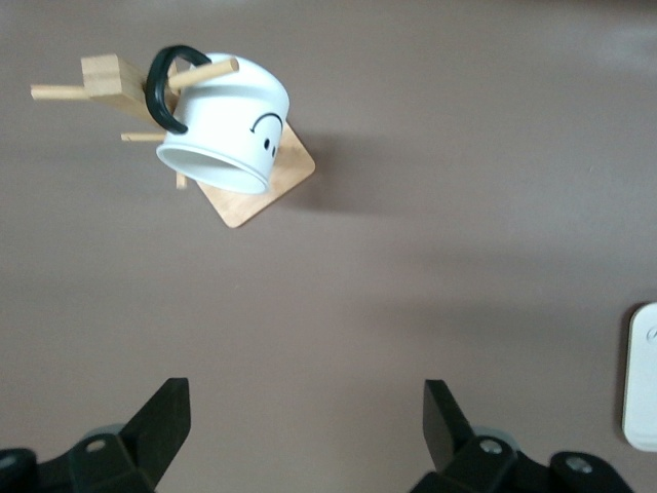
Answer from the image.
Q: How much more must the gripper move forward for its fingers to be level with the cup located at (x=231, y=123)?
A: Estimated 0.140 meters.
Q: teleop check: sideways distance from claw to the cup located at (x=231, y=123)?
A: Probably 0.064 meters left.
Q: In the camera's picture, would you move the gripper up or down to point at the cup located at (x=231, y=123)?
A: In the picture, up.
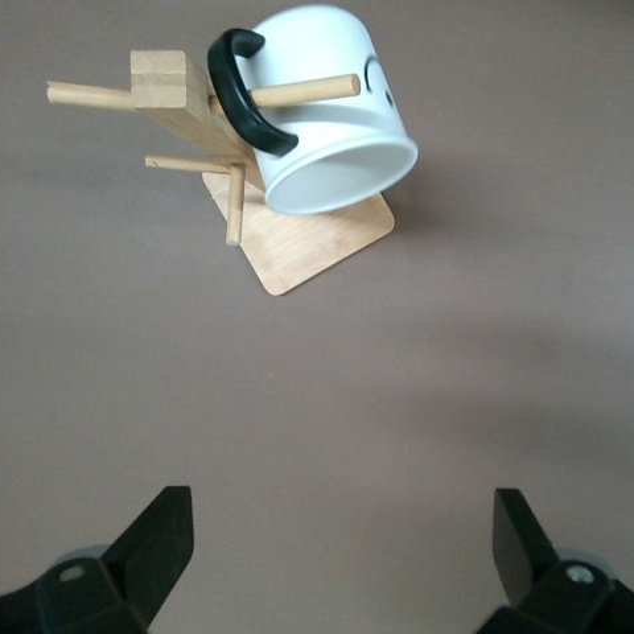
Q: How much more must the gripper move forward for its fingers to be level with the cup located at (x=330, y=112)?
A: Estimated 0.106 meters.
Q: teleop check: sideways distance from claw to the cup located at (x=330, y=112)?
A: Probably 0.012 meters left.
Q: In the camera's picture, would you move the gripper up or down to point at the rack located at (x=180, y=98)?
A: In the picture, up.
